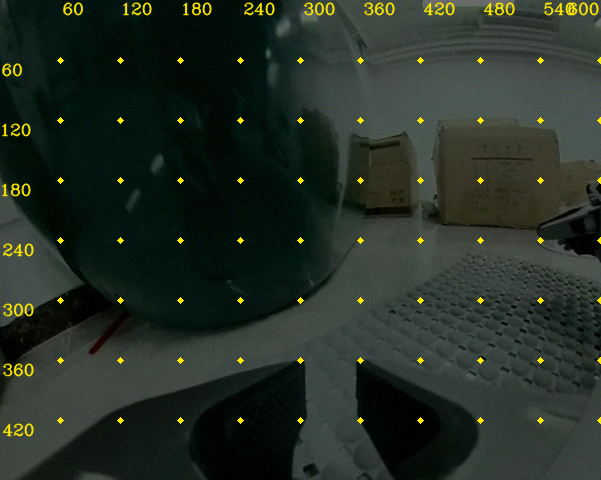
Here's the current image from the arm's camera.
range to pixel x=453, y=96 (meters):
2.228
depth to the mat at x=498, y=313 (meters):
0.191
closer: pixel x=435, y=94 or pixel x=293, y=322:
pixel x=293, y=322
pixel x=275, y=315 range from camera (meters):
0.311
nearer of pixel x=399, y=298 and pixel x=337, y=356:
pixel x=337, y=356
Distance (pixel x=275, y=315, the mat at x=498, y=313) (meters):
0.345
